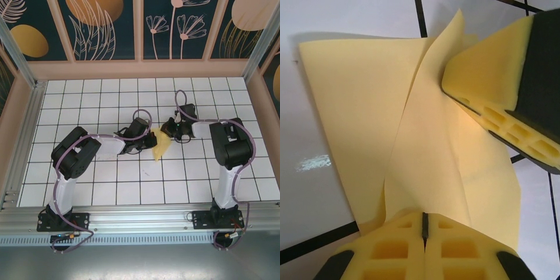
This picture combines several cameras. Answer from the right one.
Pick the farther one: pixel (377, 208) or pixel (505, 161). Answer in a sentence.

Of pixel (377, 208) and pixel (505, 161), the one with the larger depth is pixel (505, 161).

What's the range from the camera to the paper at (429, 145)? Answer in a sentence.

In this image, the depth of the paper at (429, 145) is roughly 4 inches.

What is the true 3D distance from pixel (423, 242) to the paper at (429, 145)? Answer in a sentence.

The Euclidean distance from pixel (423, 242) to the paper at (429, 145) measures 2 inches.

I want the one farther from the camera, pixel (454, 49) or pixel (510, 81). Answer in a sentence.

Of the pair pixel (454, 49) and pixel (510, 81), the one farther out is pixel (454, 49).

